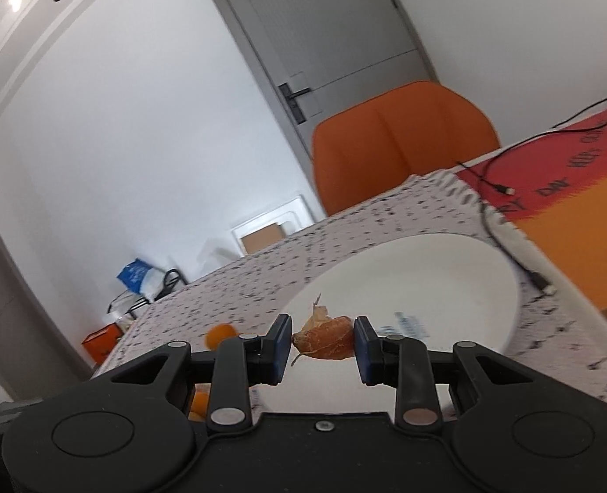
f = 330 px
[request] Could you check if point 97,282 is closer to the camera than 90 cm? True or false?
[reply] False.
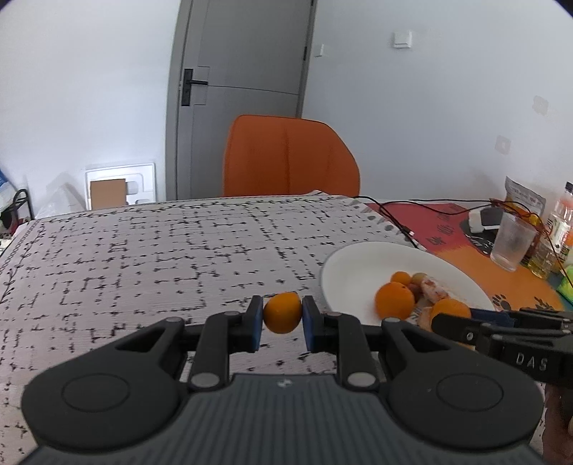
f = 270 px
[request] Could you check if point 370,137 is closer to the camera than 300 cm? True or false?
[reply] True.
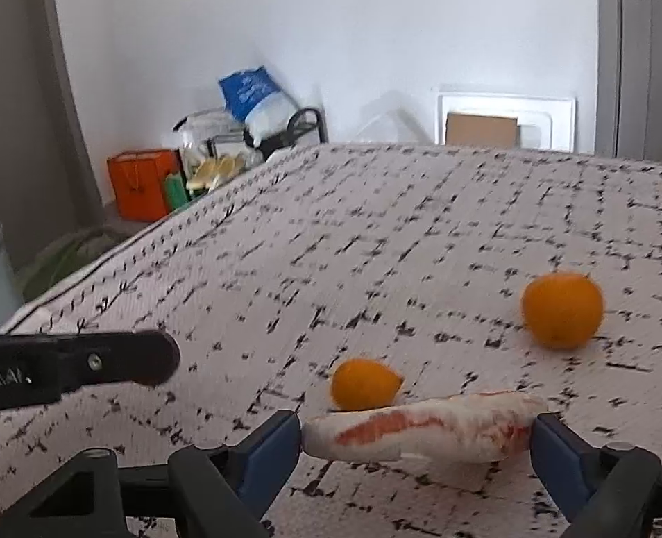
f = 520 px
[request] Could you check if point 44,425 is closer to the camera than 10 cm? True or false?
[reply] False.
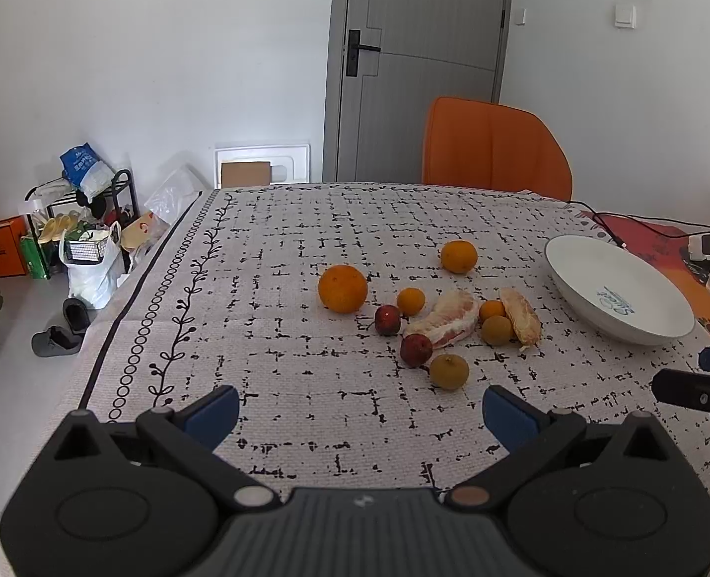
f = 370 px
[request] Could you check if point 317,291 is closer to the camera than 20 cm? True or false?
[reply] False.
